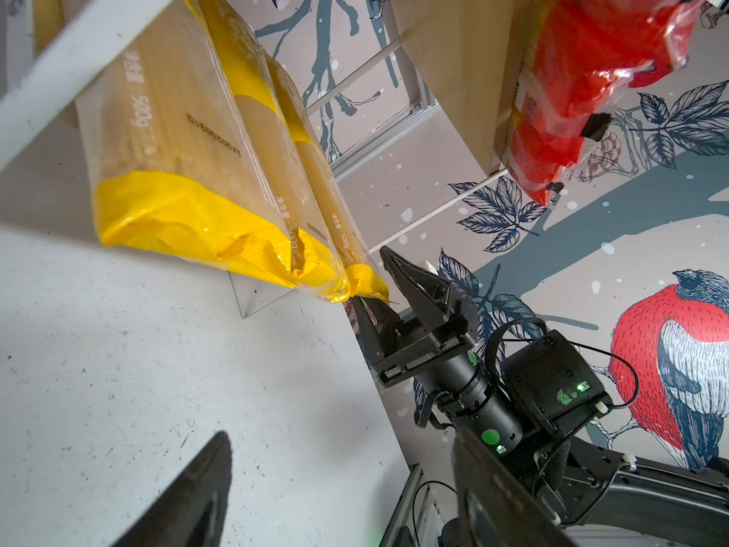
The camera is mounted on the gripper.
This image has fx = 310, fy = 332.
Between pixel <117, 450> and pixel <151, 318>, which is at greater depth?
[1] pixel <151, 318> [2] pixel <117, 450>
1
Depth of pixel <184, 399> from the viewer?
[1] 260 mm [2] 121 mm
1
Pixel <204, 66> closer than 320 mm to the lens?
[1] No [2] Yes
2
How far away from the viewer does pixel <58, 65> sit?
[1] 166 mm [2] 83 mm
2
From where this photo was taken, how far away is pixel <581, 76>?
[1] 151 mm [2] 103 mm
1
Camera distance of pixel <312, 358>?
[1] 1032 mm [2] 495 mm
2
